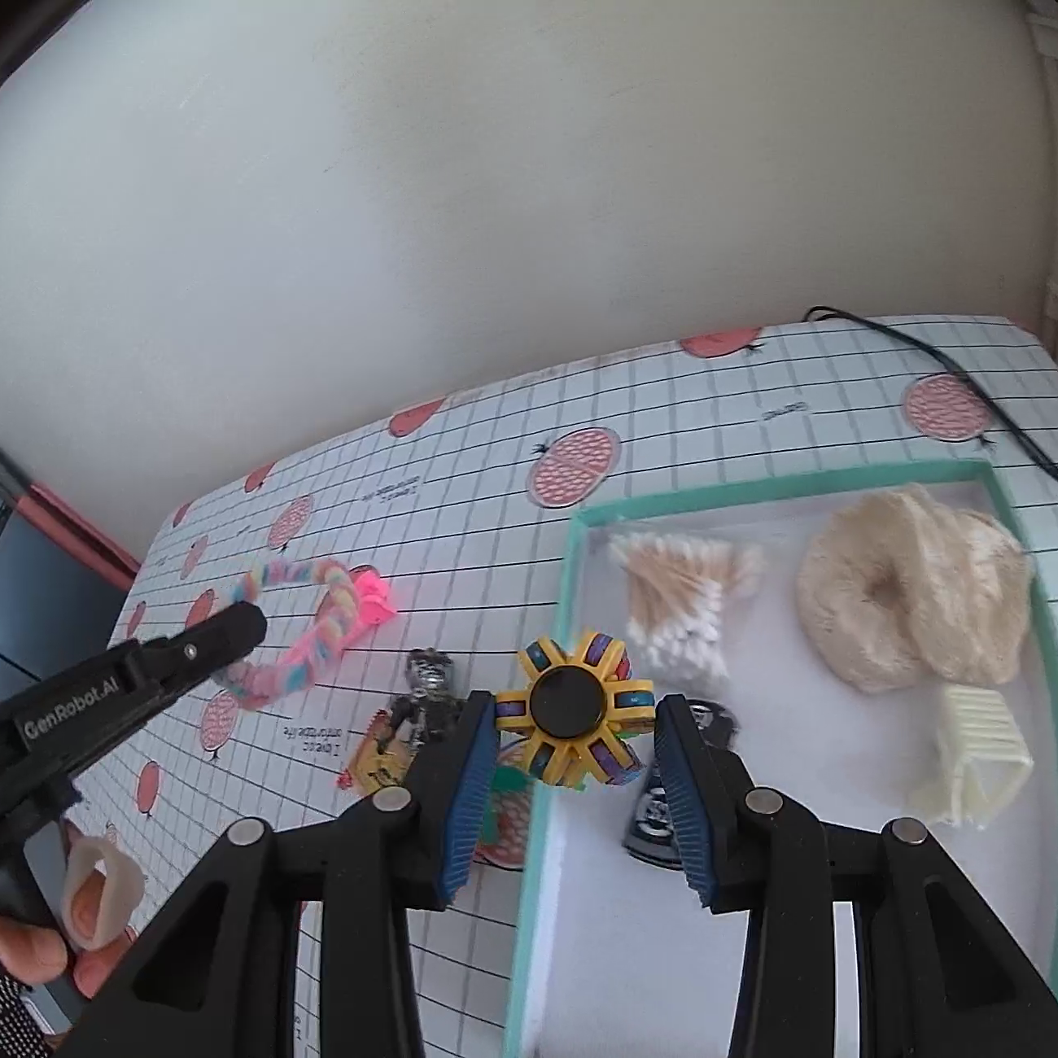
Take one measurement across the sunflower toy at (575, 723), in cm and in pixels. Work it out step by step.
True span ≈ 3.4 cm
Endpoints: (575, 650), (575, 786)
Span in the image = 786 - 650 = 136 px
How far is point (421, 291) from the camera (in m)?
0.40
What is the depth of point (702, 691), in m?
0.20
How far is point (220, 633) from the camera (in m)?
0.16
